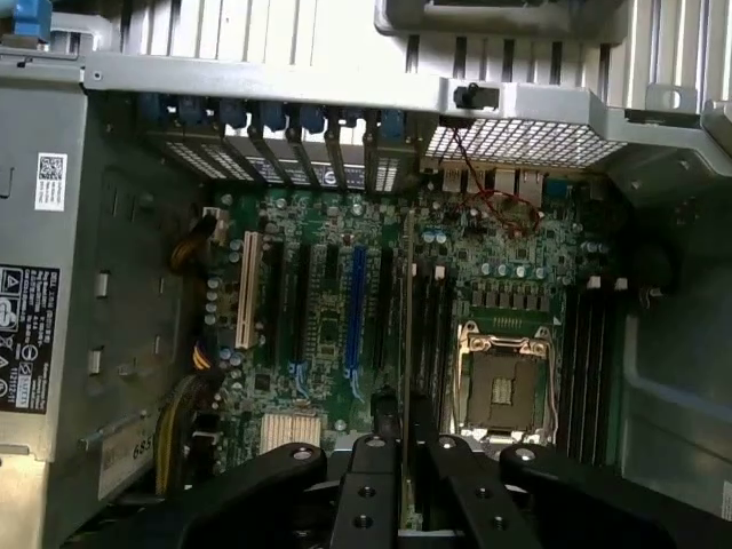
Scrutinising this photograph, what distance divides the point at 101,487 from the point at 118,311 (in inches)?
3.71

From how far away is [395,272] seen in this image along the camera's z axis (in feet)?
1.12

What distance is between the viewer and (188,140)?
243 mm

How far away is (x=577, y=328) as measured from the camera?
1.114 ft

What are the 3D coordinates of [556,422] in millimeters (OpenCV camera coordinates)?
(144, 108, 337)

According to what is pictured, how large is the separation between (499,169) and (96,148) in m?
0.25

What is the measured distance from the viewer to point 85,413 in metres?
0.22

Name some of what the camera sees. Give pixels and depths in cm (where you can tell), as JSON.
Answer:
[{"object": "ram", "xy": [408, 321]}, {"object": "processor socket", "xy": [502, 383], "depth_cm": 33.9}]

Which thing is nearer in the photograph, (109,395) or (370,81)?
(370,81)

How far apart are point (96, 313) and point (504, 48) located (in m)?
0.36

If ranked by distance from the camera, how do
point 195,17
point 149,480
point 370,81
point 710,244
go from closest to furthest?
point 370,81 < point 710,244 < point 149,480 < point 195,17

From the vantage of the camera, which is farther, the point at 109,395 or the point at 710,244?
the point at 710,244

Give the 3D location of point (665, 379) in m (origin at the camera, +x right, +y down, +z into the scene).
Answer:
(0.200, 0.067, 0.298)

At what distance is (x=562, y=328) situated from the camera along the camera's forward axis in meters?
0.34

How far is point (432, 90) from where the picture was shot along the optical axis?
19.6cm

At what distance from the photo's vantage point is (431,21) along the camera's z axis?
36.1 centimetres

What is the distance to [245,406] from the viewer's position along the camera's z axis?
1.115 ft

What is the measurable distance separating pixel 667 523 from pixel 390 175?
0.24 meters
